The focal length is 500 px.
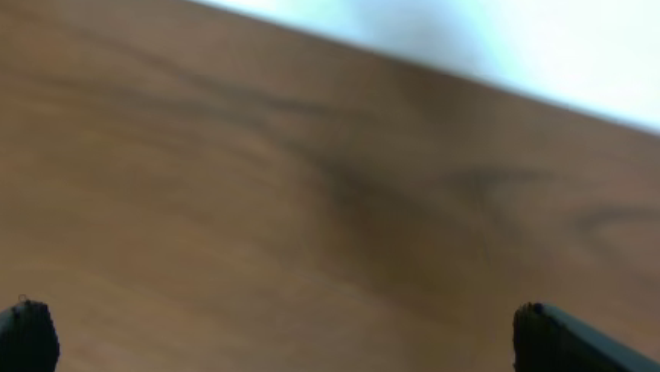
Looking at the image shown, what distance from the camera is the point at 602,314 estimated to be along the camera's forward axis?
0.363 metres

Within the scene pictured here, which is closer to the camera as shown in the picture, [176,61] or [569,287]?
[569,287]

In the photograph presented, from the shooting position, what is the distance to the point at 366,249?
14.81 inches

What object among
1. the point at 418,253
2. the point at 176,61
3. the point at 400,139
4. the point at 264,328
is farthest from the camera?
the point at 176,61

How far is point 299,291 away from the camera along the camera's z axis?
363mm

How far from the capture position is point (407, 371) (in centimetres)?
34.5

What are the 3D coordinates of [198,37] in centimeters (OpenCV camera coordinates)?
(-12.4, -14.1, 45.0)

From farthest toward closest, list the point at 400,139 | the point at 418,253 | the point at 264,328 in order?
the point at 400,139, the point at 418,253, the point at 264,328

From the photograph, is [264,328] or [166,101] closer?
[264,328]

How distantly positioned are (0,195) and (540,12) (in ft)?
1.455

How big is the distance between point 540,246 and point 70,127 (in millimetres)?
392

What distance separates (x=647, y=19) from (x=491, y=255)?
0.615ft

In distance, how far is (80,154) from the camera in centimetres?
40.1

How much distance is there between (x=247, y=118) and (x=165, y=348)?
0.631ft

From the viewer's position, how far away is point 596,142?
0.415 metres

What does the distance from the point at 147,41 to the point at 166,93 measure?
6.6 cm

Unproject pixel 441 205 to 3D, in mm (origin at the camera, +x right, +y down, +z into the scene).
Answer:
(84, 14, 391)

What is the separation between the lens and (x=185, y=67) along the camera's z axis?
1.434 feet

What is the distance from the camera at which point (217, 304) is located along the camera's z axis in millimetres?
358

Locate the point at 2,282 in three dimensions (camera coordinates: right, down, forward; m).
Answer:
(-0.251, 0.075, 0.358)

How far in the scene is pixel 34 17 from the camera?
18.04 inches

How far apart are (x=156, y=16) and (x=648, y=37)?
405 mm

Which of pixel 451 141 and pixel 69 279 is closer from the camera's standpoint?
pixel 69 279
